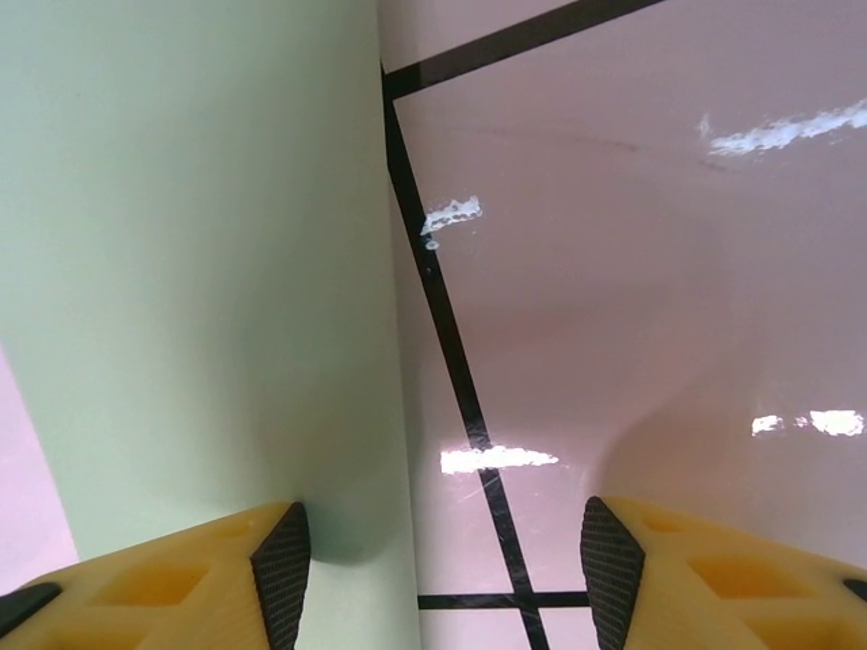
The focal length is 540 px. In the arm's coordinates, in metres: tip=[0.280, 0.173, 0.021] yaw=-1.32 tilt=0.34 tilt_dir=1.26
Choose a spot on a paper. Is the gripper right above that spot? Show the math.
Paper: at (205, 271)
Going straight down, the gripper lands at: (462, 489)
Error right in the image ≈ -0.047 m
Error up in the image ≈ 0.043 m
Image right, in the arm's axes = (cos(yaw), sin(yaw)) = (cos(-1.32), sin(-1.32)) = (0.248, -0.969)
Image up, in the arm's axes = (-sin(yaw), cos(yaw)) = (0.969, 0.248)
Move = error right × image right + error up × image up = -0.047 × (0.248, -0.969) + 0.043 × (0.969, 0.248) = (0.030, 0.056) m
New position = tip + move = (0.280, 0.173) + (0.030, 0.056) = (0.310, 0.229) m
Length of the move = √(0.030² + 0.056²) = 0.064 m
Lined up (within 0.02 m)? 0.064 ≥ 0.02, so no
